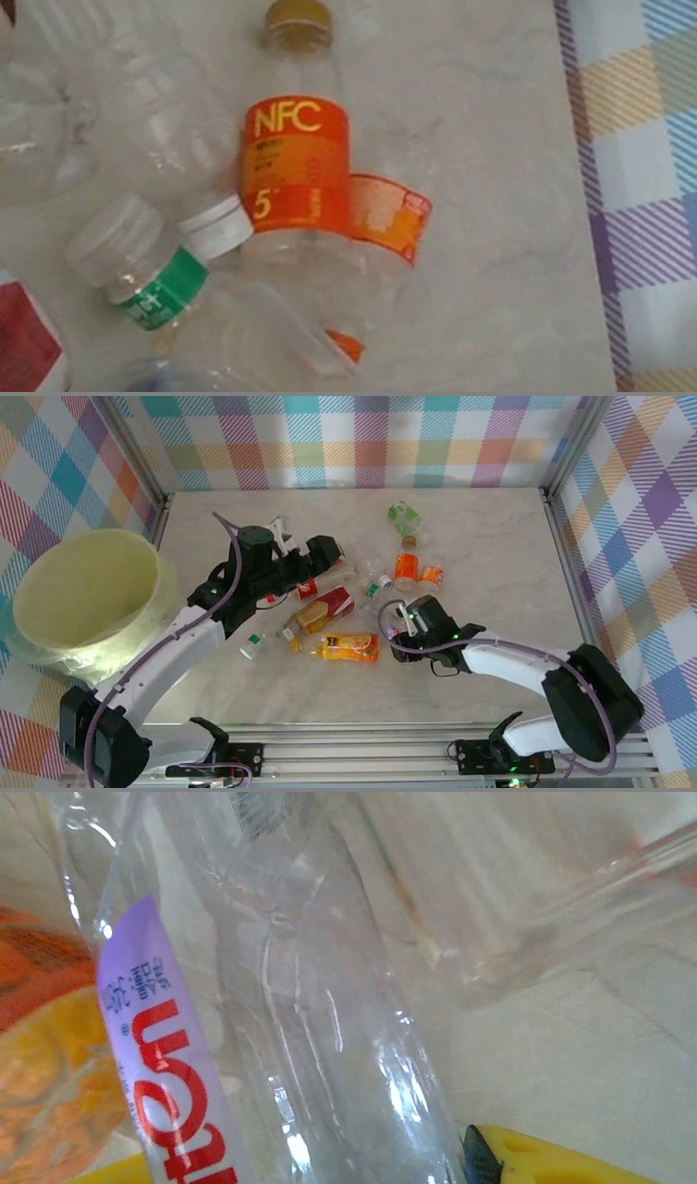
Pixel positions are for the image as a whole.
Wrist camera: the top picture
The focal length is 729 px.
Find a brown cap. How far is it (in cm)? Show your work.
Position in the image: (298, 21)
Opposite edges: (265, 25), (331, 25)
Apparent span = 331 − 265 = 66 px
Real span ≈ 3.9 cm
Distance from the camera = focal length × real span / apparent span = 729 × 3.9 / 66 = 43.1 cm
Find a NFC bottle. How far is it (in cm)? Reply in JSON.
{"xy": [294, 165], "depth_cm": 37.2}
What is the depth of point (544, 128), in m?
0.720
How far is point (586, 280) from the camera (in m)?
0.711
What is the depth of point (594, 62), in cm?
84.7
